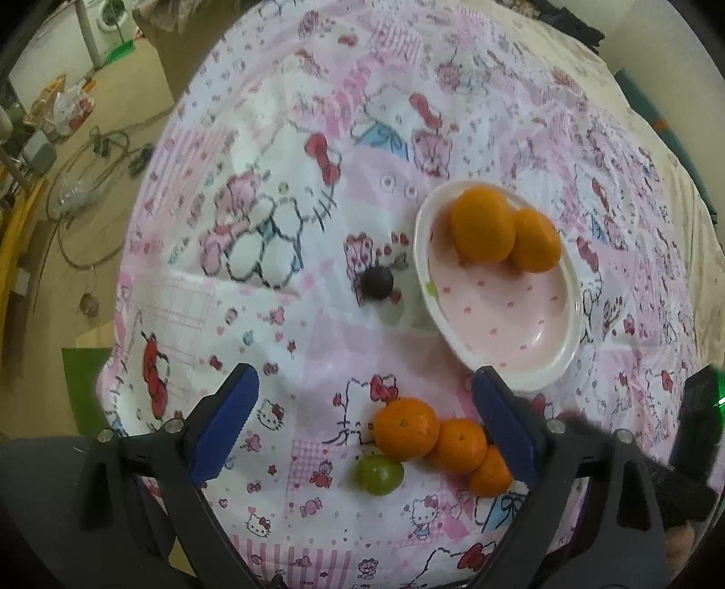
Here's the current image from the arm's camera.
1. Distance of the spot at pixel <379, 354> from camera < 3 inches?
No.
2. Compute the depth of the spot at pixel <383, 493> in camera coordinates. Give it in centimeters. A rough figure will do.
14 centimeters.
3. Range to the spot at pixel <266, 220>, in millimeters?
176 millimeters.
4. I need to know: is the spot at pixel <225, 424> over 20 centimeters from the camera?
No.
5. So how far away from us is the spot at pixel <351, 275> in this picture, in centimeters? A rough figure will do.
20 centimeters.
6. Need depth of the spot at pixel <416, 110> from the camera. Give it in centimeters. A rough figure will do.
26 centimeters.
